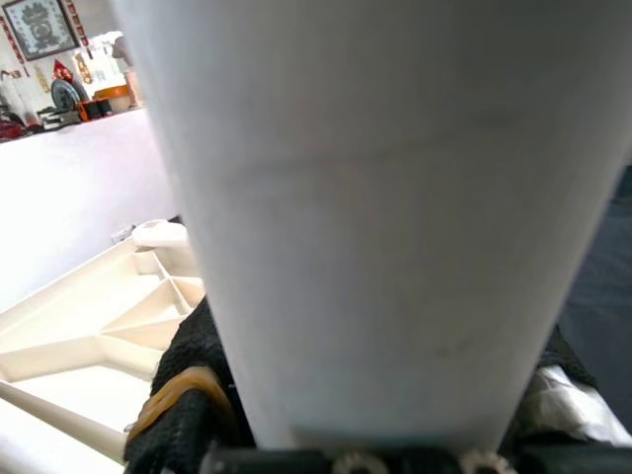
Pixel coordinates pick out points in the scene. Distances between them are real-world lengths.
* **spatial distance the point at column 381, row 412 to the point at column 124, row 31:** 7 cm.
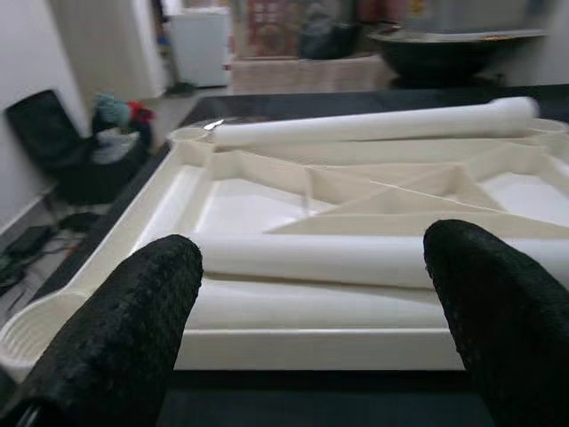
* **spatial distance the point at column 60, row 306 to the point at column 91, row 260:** 5 cm.
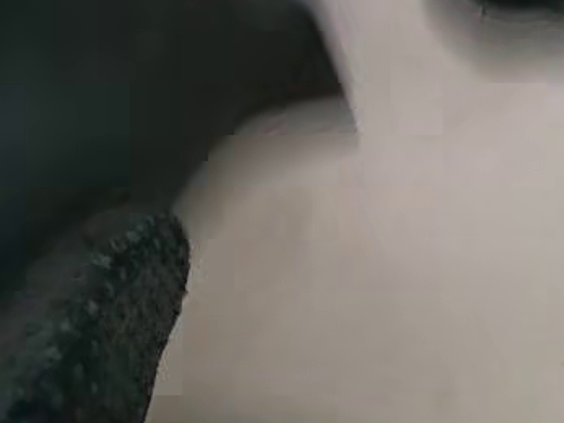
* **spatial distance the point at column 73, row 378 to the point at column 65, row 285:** 1 cm.
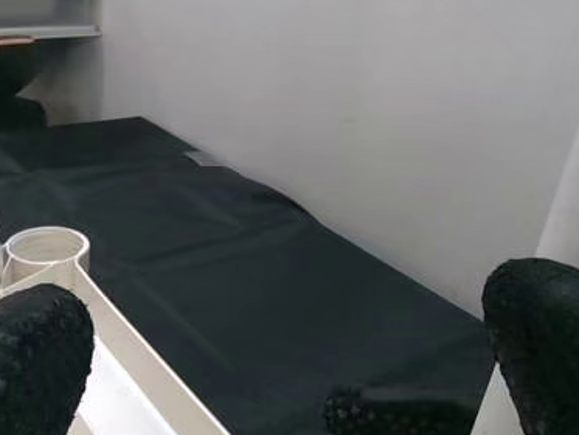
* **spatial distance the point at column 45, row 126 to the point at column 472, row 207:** 60 cm.
